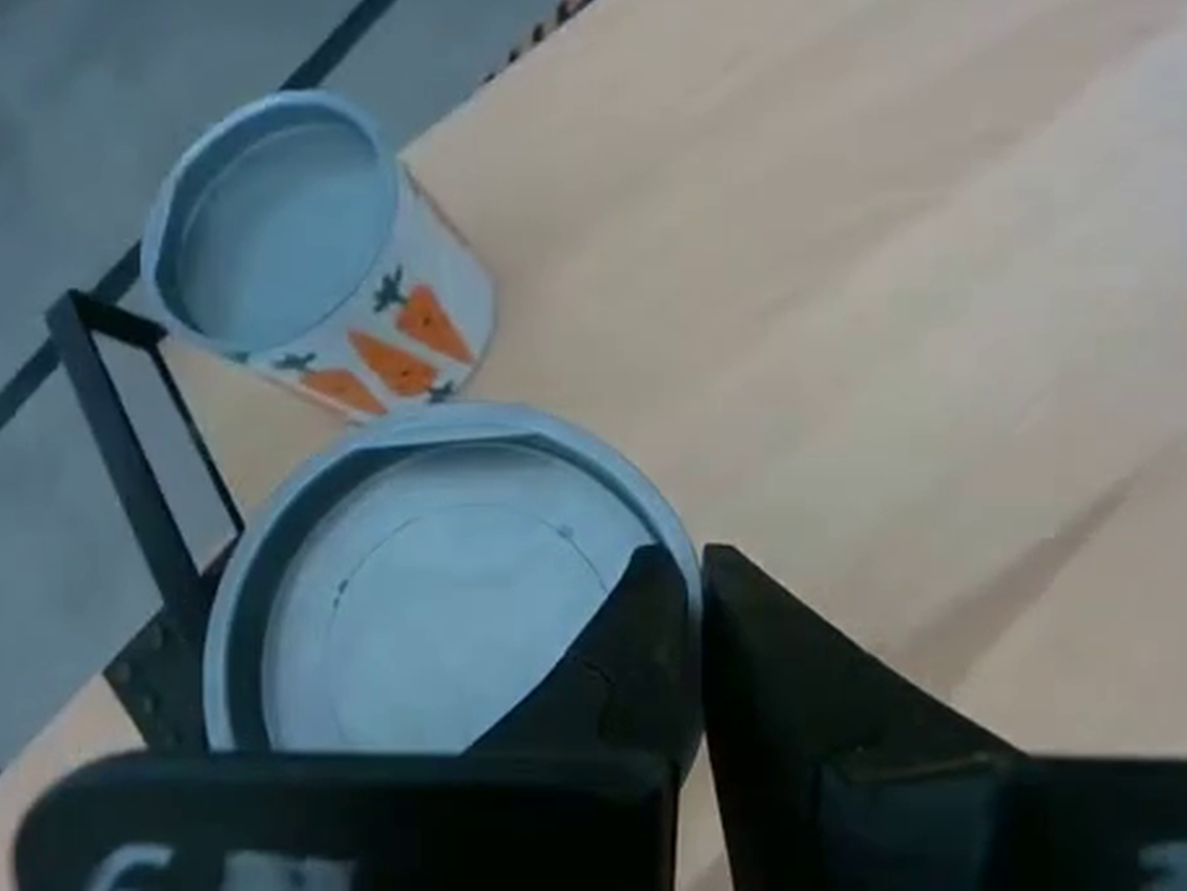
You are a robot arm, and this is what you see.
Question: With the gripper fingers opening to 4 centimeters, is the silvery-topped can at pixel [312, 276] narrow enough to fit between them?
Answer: No

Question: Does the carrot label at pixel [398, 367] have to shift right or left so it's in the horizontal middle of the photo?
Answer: right

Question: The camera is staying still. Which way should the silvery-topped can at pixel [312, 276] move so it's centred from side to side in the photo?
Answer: right

